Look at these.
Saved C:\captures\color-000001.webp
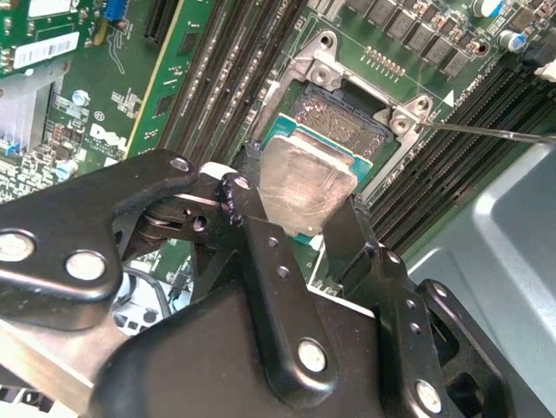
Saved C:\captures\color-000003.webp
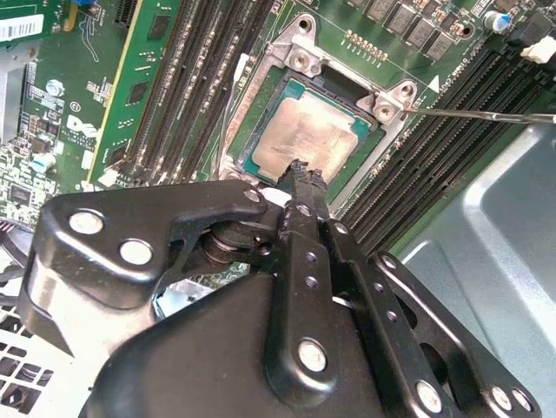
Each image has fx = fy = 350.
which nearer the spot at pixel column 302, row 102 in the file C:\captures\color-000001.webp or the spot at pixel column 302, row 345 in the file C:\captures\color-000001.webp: spot at pixel column 302, row 345 in the file C:\captures\color-000001.webp
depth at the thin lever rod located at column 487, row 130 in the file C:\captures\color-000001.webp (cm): 13.0
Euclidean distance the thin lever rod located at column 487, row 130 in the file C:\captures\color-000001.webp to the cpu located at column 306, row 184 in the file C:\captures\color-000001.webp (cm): 7.2
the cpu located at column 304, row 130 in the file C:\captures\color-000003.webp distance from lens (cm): 16.7
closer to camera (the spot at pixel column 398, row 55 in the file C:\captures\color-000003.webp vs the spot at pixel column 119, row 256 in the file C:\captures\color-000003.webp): spot at pixel column 119, row 256 in the file C:\captures\color-000003.webp
